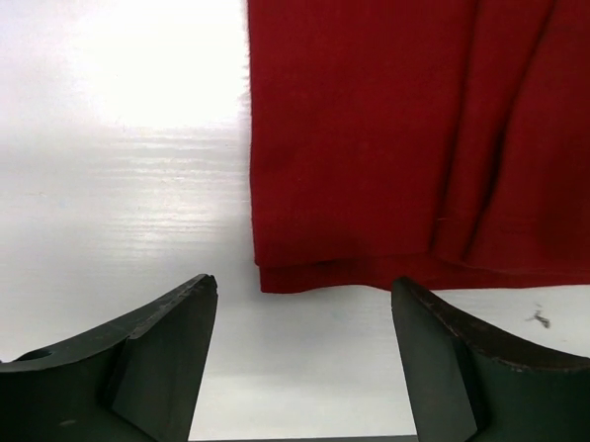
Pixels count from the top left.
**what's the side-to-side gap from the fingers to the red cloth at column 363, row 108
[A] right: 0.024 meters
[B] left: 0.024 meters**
A

